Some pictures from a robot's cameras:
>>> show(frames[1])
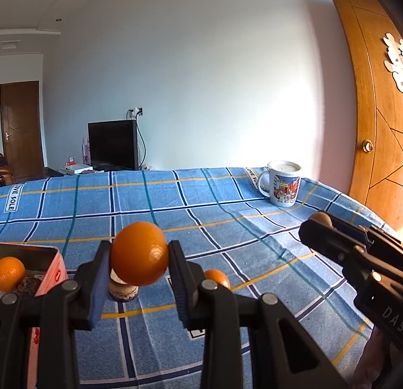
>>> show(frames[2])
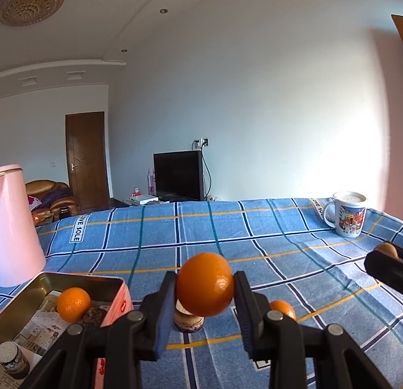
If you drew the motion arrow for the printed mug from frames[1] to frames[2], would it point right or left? Right.
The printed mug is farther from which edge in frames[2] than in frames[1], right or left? Left.
